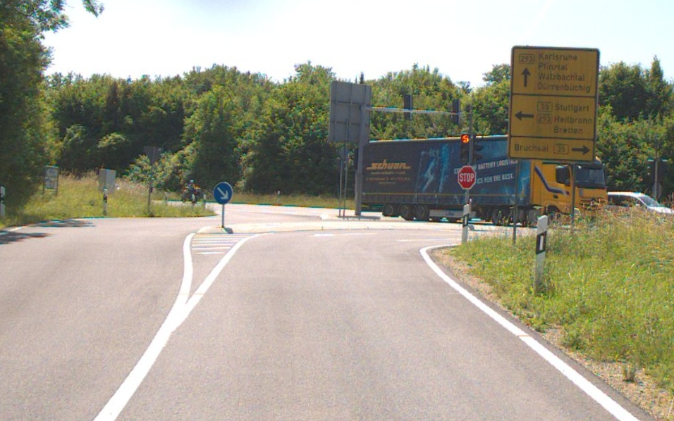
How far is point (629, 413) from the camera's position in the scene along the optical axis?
23.5ft

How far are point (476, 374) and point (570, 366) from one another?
0.89 meters

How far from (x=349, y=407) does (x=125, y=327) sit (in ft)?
13.8

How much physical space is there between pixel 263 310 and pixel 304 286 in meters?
2.82

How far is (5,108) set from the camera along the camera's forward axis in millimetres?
40347

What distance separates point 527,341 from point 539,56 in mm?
16186

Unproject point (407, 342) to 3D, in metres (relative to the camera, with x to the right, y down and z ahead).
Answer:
(0.64, 1.14, 10.30)

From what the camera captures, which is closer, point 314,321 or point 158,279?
point 314,321

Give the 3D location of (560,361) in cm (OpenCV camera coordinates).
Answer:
(182, 117, 920)

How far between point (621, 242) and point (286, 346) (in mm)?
12362

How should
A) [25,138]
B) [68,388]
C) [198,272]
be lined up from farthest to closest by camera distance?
[25,138], [198,272], [68,388]

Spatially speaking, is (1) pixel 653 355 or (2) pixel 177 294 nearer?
(1) pixel 653 355

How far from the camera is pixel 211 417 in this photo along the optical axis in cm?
707

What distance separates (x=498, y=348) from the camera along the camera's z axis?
9.91 metres

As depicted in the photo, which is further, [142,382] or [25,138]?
[25,138]

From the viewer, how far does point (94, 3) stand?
40.8 m

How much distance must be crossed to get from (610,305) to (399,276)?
18.4 feet

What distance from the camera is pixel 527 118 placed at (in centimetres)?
2573

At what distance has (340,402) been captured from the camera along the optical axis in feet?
24.8

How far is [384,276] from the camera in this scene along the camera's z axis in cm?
1746

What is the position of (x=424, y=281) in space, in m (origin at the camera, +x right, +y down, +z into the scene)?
(1.26, 0.99, 16.41)

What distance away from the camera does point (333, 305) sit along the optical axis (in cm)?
1315

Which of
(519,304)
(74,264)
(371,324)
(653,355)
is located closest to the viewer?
(653,355)
